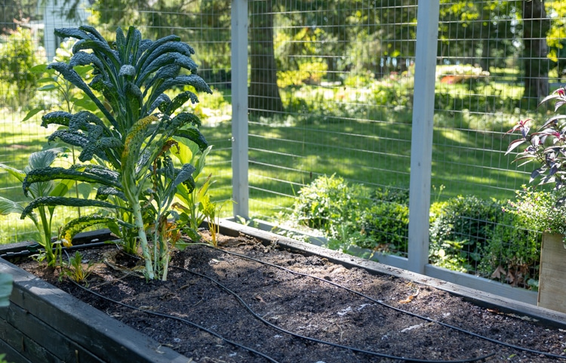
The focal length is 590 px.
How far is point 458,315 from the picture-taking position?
283 cm

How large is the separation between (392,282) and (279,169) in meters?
4.54

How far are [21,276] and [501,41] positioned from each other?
8354 mm

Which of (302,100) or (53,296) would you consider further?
(302,100)

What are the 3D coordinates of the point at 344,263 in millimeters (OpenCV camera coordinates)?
(371, 497, 3541)

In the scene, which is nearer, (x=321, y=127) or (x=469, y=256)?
(x=469, y=256)

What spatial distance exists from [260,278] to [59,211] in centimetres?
347

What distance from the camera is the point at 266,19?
5.77 m

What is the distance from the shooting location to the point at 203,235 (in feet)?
13.6

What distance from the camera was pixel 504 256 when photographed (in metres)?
4.19

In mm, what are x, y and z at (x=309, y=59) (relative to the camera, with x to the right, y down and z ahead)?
(330, -1548, 7426)

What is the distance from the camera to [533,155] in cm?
348

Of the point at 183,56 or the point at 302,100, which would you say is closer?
the point at 183,56

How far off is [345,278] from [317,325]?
2.05 feet

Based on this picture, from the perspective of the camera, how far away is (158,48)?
3.16 metres

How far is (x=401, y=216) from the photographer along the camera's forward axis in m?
4.95

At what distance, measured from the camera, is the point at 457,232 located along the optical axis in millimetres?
4719

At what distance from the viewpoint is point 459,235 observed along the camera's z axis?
187 inches

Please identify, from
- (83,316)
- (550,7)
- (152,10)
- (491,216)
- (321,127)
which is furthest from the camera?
(550,7)

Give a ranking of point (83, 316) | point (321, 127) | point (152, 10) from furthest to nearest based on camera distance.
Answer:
point (321, 127) > point (152, 10) > point (83, 316)

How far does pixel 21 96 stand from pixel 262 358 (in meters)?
4.16

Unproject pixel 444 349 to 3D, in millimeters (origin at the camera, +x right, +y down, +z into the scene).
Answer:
(689, 716, 2506)

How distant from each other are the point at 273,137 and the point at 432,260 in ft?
6.50
